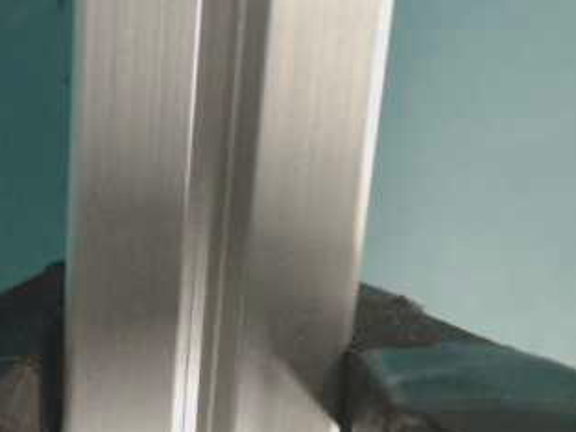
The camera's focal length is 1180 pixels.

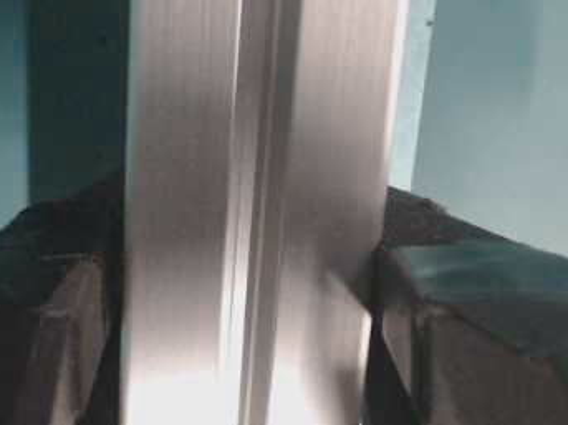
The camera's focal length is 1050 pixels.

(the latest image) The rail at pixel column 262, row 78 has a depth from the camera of 11.6 centimetres.
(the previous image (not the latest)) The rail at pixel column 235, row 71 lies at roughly 11.5 centimetres from the camera.
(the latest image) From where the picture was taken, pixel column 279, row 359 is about 12.3 centimetres away.
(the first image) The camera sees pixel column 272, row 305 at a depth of 11.8 centimetres.
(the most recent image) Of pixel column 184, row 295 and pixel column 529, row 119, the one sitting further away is pixel column 529, row 119.
